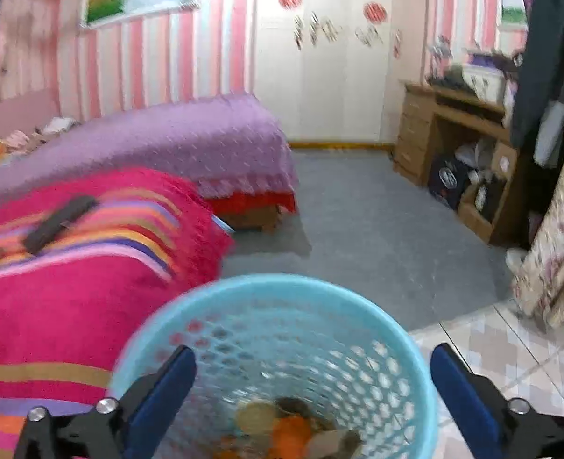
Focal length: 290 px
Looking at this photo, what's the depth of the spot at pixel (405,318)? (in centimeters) Roughly 86.2cm.
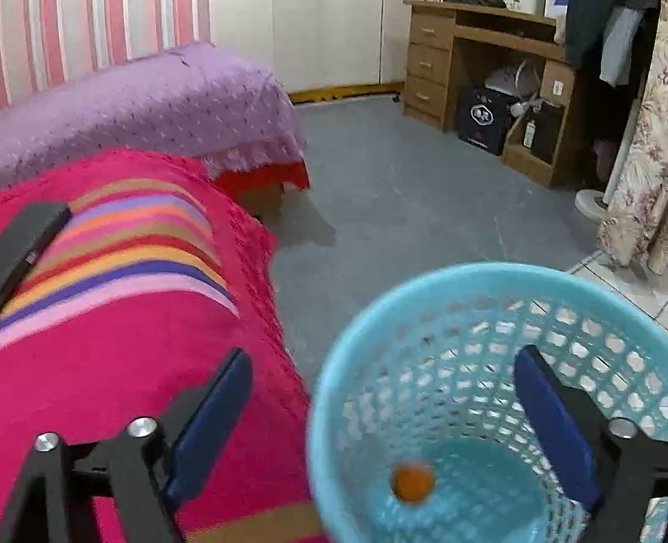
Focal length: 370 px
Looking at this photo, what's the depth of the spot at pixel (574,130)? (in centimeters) Roughly 123.5cm.
